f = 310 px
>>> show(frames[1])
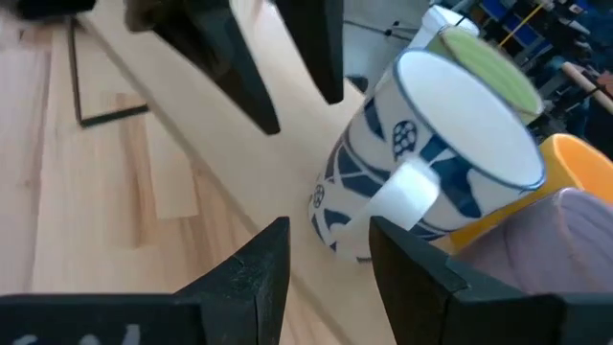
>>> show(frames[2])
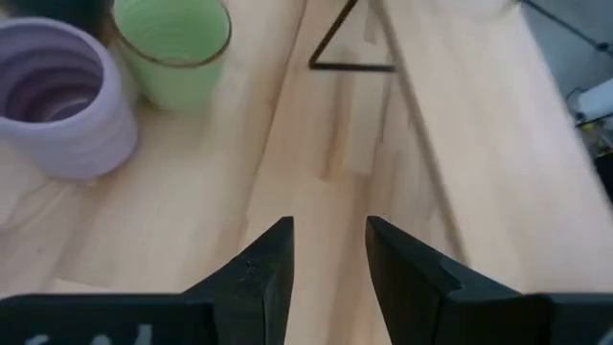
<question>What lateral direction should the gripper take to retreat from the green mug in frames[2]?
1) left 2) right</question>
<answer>2)</answer>
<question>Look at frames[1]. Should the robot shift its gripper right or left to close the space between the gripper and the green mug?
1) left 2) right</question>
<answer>2)</answer>
